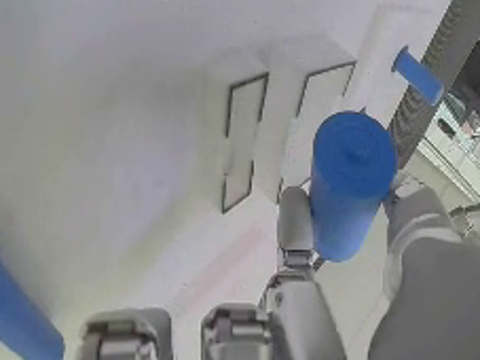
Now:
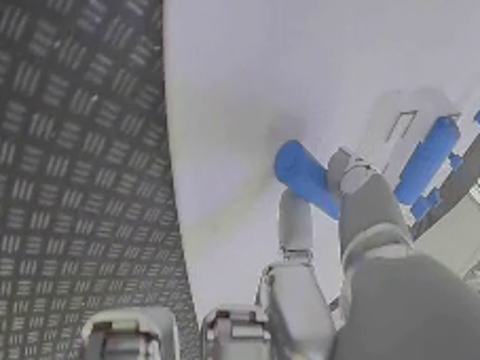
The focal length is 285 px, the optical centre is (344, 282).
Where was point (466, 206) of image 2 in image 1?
[416, 163]
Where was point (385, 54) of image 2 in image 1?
out of view
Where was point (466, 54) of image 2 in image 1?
out of view
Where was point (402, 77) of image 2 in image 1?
[239, 26]
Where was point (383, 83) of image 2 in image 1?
[202, 46]
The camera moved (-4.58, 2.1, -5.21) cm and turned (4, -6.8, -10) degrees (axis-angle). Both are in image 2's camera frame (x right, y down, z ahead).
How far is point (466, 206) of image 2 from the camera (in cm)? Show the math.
Match in image 1: (416, 163)
Lens distortion: too large to triangulate
Estimated depth ≈ 117.6 cm
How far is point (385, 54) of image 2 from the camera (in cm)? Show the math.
Match in image 1: out of view, so can't triangulate
Estimated depth ≈ 11.7 cm
